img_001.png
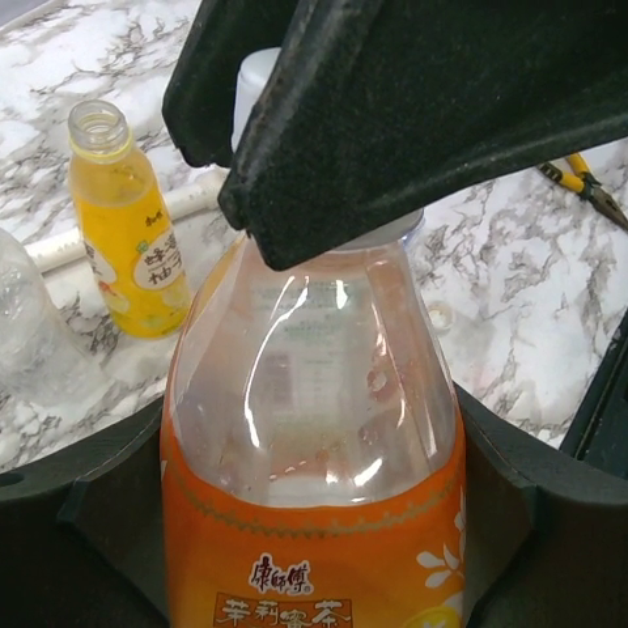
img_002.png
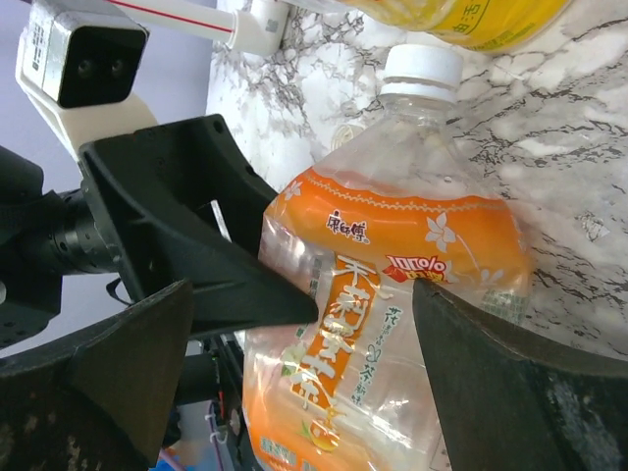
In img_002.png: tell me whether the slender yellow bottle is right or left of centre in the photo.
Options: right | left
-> right
